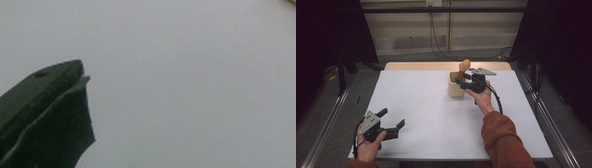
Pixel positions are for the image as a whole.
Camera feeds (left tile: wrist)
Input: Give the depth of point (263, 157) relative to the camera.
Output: approx. 0.223 m
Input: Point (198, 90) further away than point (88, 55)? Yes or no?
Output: no
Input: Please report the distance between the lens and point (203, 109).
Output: approx. 0.261 m
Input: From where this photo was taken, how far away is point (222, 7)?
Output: approx. 0.375 m
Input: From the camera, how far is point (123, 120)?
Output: approx. 0.261 m
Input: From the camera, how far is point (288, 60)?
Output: approx. 0.294 m
